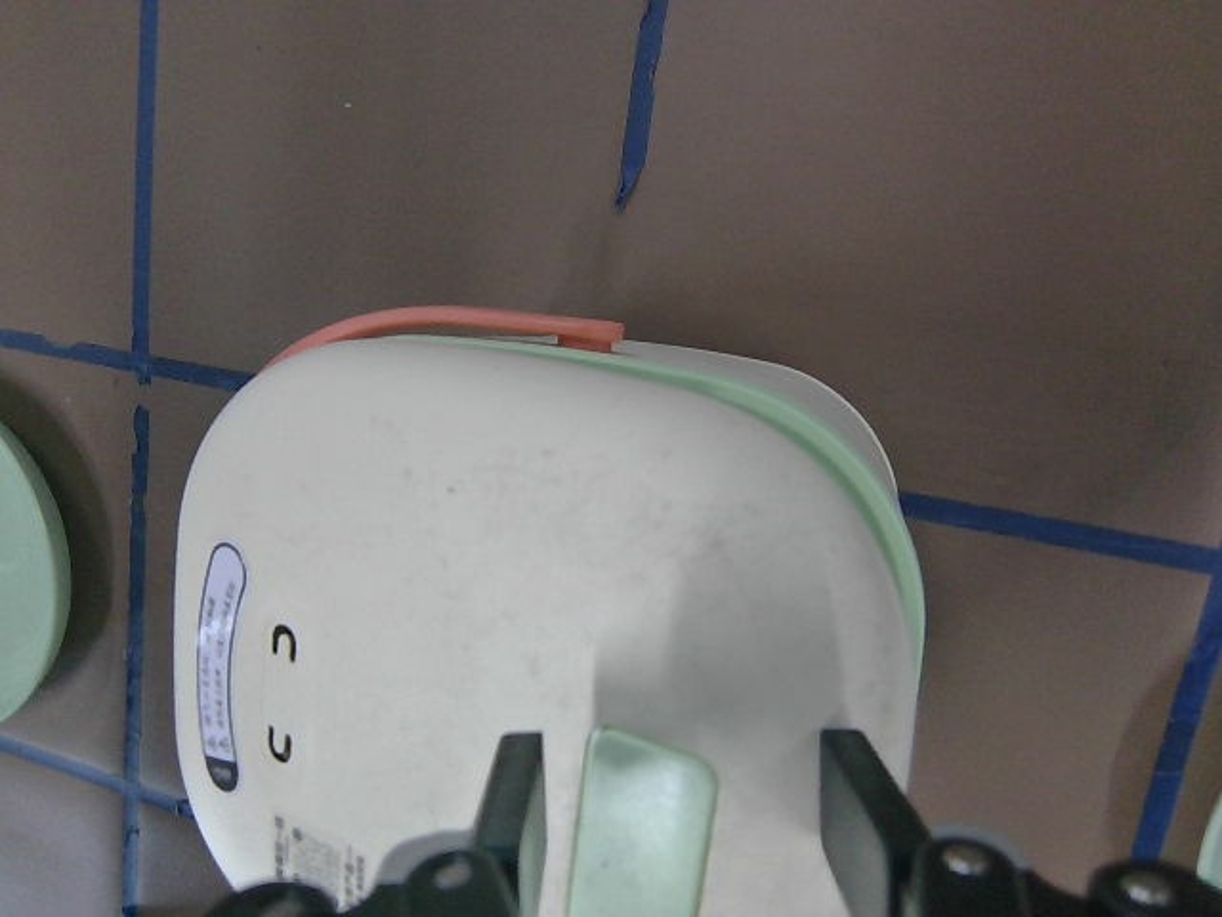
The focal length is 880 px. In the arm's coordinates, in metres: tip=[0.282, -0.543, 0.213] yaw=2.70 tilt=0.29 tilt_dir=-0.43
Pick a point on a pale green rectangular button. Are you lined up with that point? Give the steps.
Pale green rectangular button: pixel (644, 828)
Where the gripper would land: (711, 724)
Error right in the image ~ -0.014 m
Error up in the image ~ -0.022 m
Image right, in the arm's axes = (cos(yaw), sin(yaw)) = (cos(2.70), sin(2.70)) = (-0.904, 0.427)
Image up, in the arm's axes = (-sin(yaw), cos(yaw)) = (-0.427, -0.904)
Move = error right * image right + error up * image up = -0.014 * (-0.904, 0.427) + (-0.022) * (-0.427, -0.904) = (0.022, 0.014) m
Target = tip + move = (0.282, -0.543) + (0.022, 0.014) = (0.304, -0.529) m
Length of the move = sqrt(0.022**2 + 0.014**2) = 0.026 m
Lined up (within 0.02 m)? 0.026 >= 0.02, so no
